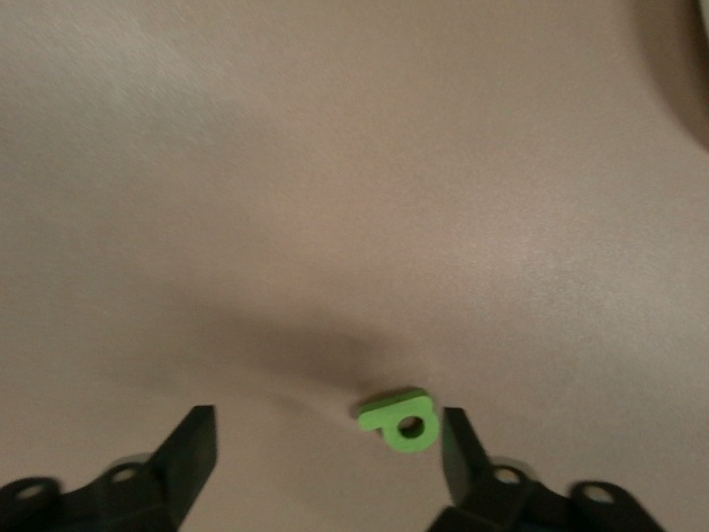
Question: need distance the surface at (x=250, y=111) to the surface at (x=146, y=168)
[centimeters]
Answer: Roughly 4.6 cm in a straight line.

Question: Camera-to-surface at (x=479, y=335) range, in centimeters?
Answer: Around 18.4 cm.

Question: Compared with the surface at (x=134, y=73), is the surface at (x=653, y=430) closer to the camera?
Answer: no

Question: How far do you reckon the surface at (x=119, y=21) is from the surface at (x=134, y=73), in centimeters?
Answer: The distance is about 1.9 cm.

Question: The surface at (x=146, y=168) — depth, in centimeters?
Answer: I'd estimate 17.1 cm.

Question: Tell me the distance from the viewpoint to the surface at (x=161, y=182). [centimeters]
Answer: 17.2 cm or so.

